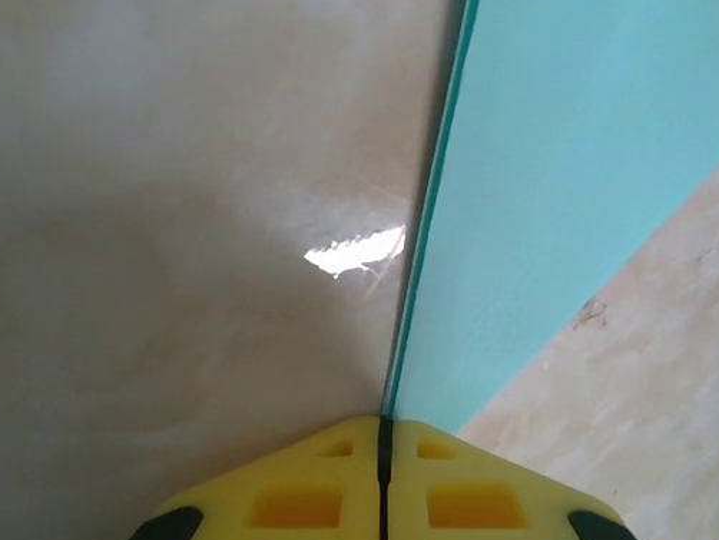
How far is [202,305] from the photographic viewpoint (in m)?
0.072

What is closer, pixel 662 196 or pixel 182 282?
pixel 182 282

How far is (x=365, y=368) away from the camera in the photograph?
89 mm

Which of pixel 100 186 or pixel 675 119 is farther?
pixel 675 119

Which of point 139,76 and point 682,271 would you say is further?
point 682,271

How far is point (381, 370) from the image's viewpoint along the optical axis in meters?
0.090

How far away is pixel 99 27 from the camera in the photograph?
5.6cm

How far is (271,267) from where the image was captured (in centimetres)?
7.5

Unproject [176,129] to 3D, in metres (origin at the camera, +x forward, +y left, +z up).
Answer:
(0.063, 0.020, 0.016)

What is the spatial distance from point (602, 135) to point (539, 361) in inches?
1.73

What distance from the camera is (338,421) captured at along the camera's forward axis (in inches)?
3.55

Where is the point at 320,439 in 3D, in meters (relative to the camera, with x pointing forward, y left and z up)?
(0.084, 0.006, -0.025)

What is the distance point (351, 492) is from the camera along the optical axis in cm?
6.9

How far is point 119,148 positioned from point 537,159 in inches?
2.45

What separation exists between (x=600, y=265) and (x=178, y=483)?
8.3 cm

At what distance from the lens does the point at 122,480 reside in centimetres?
7.6

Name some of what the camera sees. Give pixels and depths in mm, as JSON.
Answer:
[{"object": "paper", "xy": [619, 111], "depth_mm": 95}]

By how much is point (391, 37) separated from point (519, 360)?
0.064 meters
